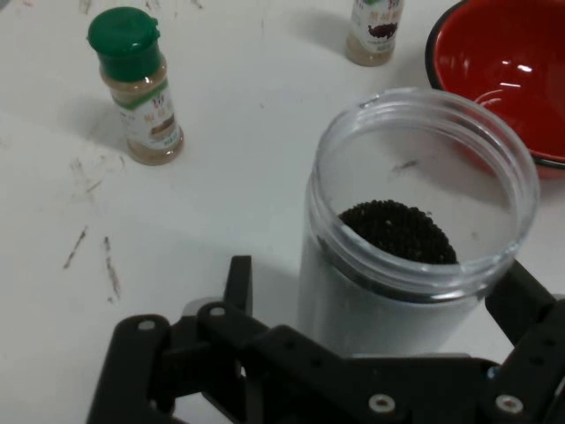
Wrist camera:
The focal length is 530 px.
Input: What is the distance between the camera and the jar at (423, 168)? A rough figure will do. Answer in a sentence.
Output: The z-distance from the camera to the jar at (423, 168) is 186 mm.
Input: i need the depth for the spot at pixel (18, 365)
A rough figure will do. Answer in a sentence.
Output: The spot at pixel (18, 365) sits 296 mm from the camera.
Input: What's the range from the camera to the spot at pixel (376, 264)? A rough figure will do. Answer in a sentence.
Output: The spot at pixel (376, 264) is at a depth of 140 mm.
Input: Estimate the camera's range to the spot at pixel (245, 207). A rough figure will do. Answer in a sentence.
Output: The depth of the spot at pixel (245, 207) is 349 mm.
